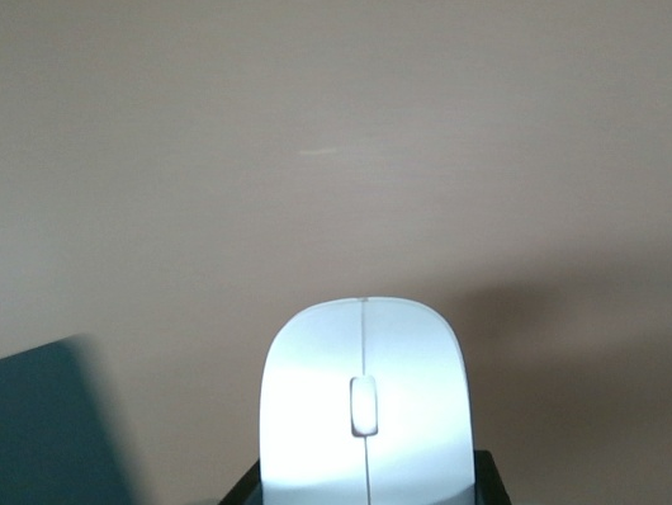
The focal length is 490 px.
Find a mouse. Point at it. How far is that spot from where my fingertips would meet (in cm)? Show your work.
Where the fingertips would meet: at (376, 473), depth ~ 16.4 cm
Mouse: at (368, 440), depth ~ 12.6 cm
Forward = object depth - fingertip depth = 12.6 - 16.4 = -3.8 cm
Right of the fingertips ~ 0.0 cm
Down from the fingertips ~ -2.3 cm
Total distance = sqrt(forward**2 + right**2 + down**2) = sqrt((-3.8)**2 + 0.0**2 + (-2.3)**2) = 4.4 cm
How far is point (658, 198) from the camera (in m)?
0.26
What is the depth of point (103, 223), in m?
0.29
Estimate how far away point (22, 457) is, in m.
0.32
